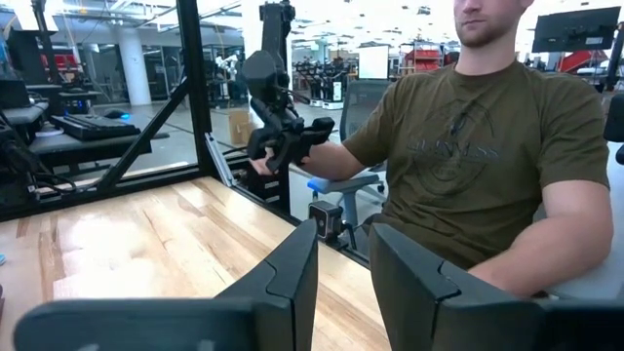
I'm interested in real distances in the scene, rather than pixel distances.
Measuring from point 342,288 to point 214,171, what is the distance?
0.524 meters

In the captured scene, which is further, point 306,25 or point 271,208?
point 306,25

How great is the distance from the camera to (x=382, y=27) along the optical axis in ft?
12.905

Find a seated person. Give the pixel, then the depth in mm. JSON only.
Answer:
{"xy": [479, 146], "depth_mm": 531}

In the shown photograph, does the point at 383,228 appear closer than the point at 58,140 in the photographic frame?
Yes

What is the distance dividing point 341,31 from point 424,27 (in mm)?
1045

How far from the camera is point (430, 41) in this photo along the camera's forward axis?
3.974 metres

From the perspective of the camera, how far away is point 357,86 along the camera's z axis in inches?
53.01

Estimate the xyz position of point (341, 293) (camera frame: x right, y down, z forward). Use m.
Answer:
(0.032, 0.139, 0.378)

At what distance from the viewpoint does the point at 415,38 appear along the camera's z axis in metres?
3.960

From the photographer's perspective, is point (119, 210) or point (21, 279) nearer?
point (21, 279)

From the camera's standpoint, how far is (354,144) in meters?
0.705

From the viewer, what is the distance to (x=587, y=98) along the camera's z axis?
0.469 meters

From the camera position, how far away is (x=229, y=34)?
3967 millimetres

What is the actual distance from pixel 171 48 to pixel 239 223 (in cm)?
402.7

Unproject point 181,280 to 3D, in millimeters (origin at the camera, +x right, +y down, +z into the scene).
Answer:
(-170, 130, 401)

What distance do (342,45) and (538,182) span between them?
151.03 inches

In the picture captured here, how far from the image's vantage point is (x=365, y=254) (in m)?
0.461
